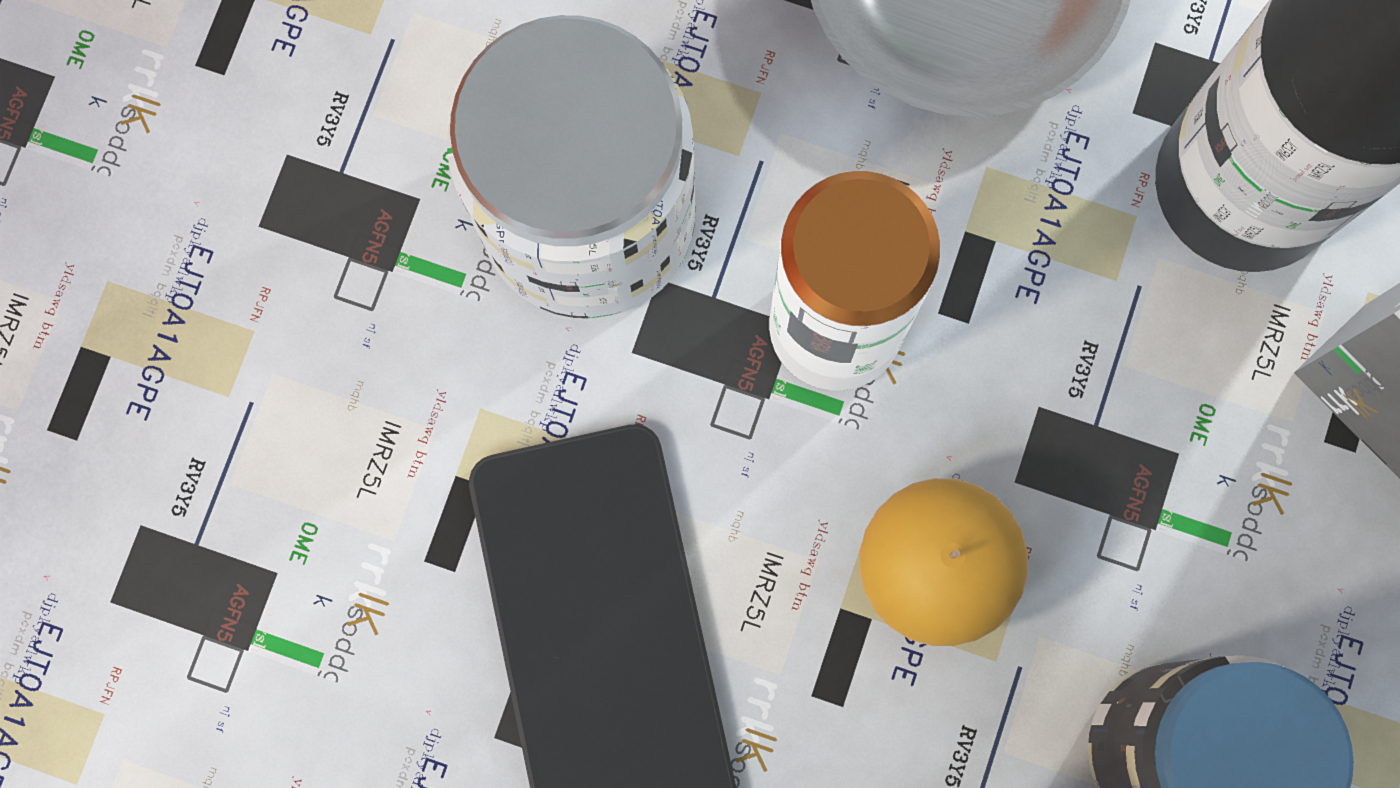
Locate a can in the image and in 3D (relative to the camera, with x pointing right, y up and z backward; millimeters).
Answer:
[851,278], at (50, 38, -624)

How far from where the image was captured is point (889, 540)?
0.694 metres

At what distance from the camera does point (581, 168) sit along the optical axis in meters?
0.644

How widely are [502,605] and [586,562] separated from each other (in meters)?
0.036

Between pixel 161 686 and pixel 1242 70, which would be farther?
pixel 161 686

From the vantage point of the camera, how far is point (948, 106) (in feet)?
2.447

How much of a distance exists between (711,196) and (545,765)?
9.24 inches

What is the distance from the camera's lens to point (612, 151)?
64.5 cm

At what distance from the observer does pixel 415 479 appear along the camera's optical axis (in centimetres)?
74.9

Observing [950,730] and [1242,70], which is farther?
[950,730]

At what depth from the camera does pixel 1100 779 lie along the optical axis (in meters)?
0.707

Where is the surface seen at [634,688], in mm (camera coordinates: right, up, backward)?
(-25, -113, -726)

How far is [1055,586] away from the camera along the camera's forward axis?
740 millimetres

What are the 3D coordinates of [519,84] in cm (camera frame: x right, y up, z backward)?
(-6.2, 10.6, -64.9)

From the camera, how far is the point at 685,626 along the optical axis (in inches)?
28.75

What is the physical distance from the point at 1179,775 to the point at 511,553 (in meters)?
0.266

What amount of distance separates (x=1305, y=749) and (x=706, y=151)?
1.077 feet

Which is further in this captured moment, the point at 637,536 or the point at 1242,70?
the point at 637,536
